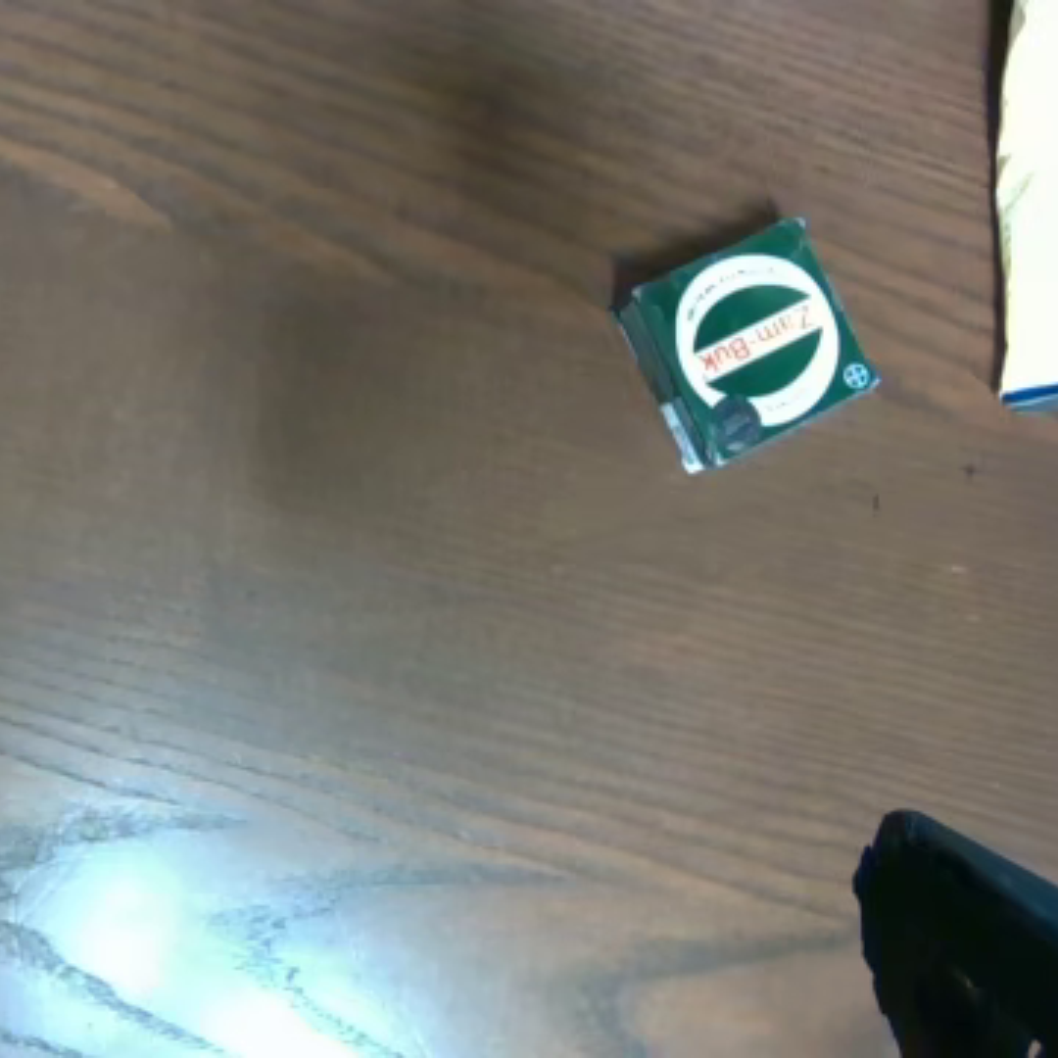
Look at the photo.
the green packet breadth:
65 mm
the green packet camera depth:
306 mm
